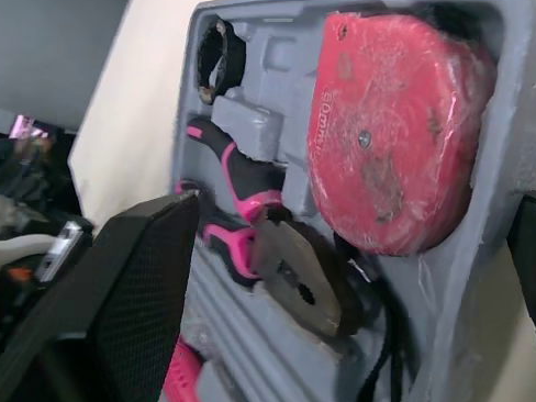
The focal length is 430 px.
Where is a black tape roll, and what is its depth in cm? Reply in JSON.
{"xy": [221, 49], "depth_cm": 20.1}
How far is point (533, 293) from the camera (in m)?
0.08
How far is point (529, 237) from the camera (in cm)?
8.3
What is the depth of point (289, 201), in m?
0.15
